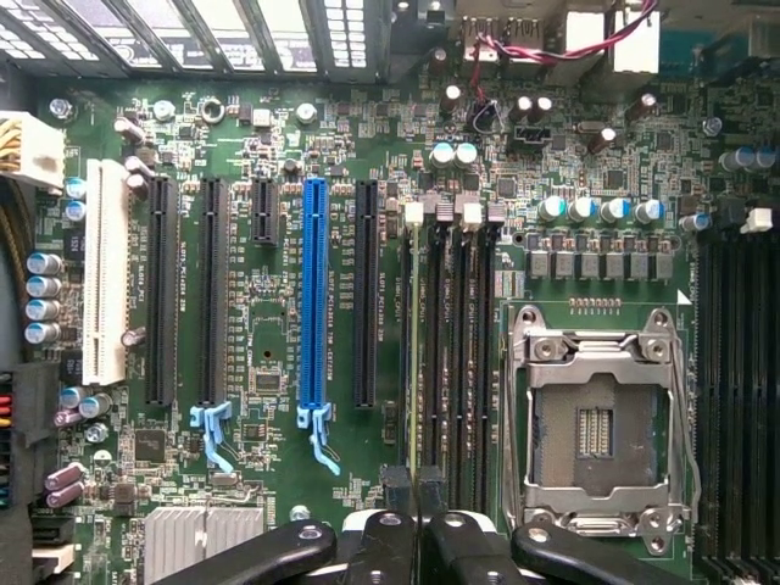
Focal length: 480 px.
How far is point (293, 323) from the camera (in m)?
0.20
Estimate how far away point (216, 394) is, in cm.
19.1
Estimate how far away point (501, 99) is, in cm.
20.1
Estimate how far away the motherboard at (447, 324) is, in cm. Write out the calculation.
True size ≈ 27.8 cm
Edges: (28, 326), (701, 323)
Apparent size = √((701 − 28)² + (326 − 323)²) = 673 px
Distance from the camera = focal length × true size / apparent size = 480 × 27.8 / 673 = 19.8 cm
